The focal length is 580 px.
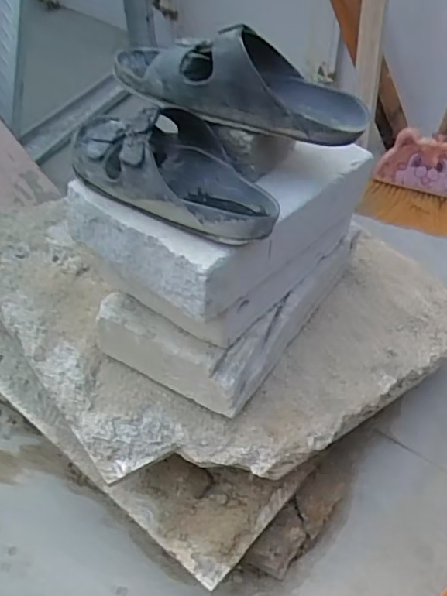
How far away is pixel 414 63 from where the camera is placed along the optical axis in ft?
4.655

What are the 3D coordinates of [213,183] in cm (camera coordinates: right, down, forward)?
(-0.9, -11.2, 57.3)

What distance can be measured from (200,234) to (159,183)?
0.195 feet

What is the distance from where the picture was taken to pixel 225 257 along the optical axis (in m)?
0.540

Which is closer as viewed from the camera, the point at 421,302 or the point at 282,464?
the point at 282,464

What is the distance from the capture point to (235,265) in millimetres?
557

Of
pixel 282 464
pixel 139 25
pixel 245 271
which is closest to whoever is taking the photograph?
pixel 245 271

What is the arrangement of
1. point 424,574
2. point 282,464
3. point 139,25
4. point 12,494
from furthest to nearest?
point 139,25, point 12,494, point 424,574, point 282,464

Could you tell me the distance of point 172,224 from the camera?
1.837 ft

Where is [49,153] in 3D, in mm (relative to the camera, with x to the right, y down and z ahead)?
(-383, -320, 1328)

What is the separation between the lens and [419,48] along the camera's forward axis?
1.412 m

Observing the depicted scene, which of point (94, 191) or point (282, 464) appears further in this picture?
point (282, 464)

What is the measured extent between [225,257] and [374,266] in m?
0.432

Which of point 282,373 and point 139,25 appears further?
point 139,25

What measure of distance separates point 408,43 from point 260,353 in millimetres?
1030

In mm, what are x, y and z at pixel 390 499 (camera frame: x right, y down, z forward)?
(240, 291, 814)

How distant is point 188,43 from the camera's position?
1.895ft

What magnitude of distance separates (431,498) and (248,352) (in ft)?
1.277

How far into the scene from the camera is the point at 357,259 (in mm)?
910

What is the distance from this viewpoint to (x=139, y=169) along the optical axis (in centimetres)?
54.5

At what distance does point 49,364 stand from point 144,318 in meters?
0.154

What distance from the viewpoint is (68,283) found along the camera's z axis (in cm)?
83.7

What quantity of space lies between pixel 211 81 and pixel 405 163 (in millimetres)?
737
